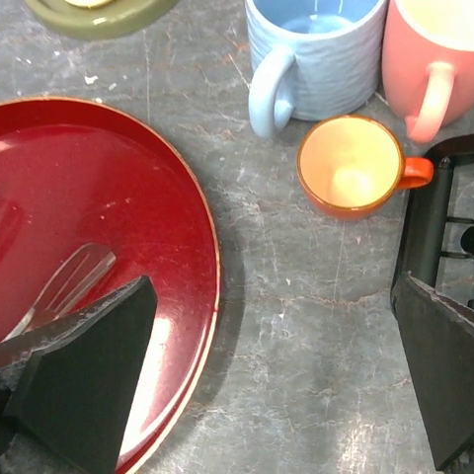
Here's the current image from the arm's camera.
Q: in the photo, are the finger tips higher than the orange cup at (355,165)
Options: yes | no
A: no
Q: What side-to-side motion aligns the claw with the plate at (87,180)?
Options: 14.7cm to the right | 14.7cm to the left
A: 14.7cm to the left
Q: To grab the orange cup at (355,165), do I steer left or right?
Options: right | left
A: right
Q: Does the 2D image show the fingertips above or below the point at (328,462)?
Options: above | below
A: above
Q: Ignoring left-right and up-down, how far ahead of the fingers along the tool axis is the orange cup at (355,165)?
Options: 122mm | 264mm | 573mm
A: 122mm
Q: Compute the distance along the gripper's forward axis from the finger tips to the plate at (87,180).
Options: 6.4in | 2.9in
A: 6.4in
